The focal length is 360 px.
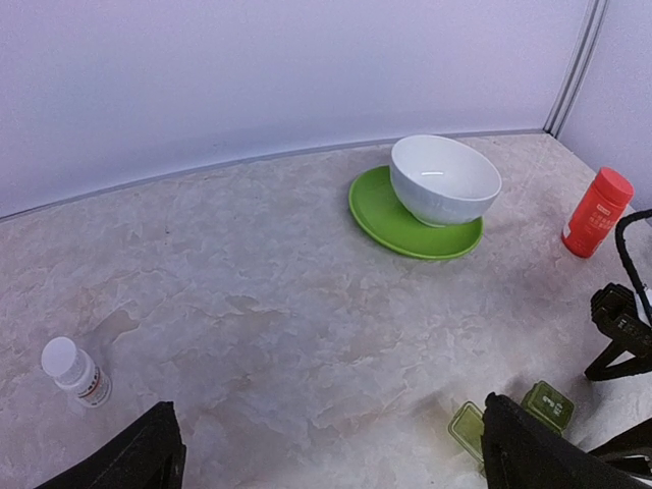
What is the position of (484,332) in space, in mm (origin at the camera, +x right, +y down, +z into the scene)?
(140, 78, 293)

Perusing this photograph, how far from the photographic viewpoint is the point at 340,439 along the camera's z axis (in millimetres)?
223

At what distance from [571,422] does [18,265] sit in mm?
557

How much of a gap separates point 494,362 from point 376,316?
111 millimetres

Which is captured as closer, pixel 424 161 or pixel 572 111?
pixel 424 161

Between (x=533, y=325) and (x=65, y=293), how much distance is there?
44.5 centimetres

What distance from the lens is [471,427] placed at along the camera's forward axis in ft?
0.73

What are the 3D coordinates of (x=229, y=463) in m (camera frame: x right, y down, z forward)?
(-0.065, 0.145, 0.203)

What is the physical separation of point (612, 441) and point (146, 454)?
283mm

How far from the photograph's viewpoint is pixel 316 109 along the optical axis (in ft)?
1.52

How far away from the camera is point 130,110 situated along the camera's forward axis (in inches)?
14.17

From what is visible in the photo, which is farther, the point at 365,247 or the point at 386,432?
the point at 365,247

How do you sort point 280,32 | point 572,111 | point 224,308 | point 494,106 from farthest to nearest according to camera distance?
point 572,111, point 494,106, point 280,32, point 224,308

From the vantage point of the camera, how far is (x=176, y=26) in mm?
317

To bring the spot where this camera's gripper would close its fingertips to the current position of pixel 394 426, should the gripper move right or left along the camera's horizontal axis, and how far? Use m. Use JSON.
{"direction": "right", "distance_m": 0.047}

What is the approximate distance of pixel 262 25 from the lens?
13.95 inches

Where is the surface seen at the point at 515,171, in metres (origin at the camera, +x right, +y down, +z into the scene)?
(0.290, -0.113, 0.494)

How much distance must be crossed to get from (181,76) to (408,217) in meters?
0.30

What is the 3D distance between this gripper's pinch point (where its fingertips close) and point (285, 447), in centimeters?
15.2

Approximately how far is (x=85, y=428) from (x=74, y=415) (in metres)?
0.01

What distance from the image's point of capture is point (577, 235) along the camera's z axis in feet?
1.20

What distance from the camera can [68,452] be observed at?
0.598ft

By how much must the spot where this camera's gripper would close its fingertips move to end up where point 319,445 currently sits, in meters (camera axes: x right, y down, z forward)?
(-0.007, 0.085, 0.124)

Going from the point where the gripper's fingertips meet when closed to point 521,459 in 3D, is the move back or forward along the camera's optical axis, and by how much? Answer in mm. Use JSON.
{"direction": "back", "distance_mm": 25}

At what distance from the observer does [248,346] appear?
26.7 cm

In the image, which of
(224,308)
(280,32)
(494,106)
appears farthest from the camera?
(494,106)

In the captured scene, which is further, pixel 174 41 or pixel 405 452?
pixel 174 41
